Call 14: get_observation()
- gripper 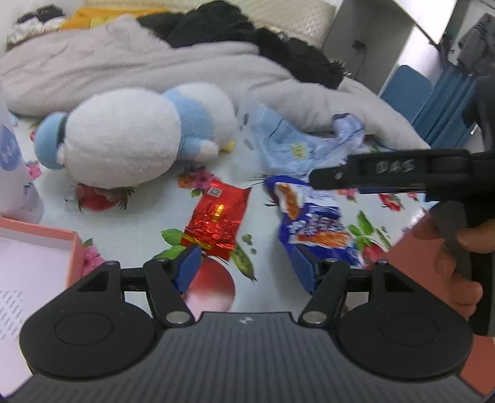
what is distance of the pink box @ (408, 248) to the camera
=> 24.9 cm.
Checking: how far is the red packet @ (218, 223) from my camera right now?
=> 24.7 cm.
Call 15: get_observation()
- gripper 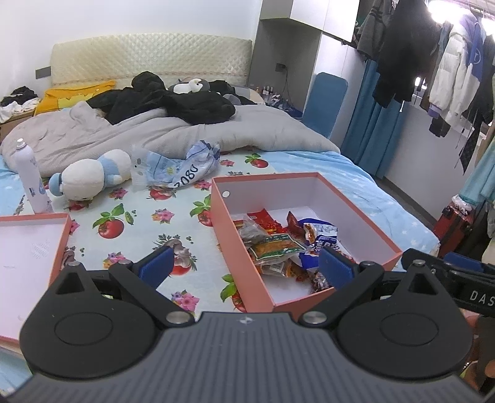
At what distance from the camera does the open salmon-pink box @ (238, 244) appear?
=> 38.4 cm.
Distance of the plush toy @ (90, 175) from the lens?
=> 50.5 cm.
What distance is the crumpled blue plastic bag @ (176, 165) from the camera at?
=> 71.4 cm.
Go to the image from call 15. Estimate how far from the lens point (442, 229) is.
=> 126.2 cm.
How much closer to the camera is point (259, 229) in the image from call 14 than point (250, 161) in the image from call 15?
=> 61.4 cm.
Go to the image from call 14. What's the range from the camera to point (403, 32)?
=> 116.2 cm.
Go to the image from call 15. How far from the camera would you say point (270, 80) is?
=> 217.6 cm.
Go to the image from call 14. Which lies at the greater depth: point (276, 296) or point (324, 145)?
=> Point (324, 145).
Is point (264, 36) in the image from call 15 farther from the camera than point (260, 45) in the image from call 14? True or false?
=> True.
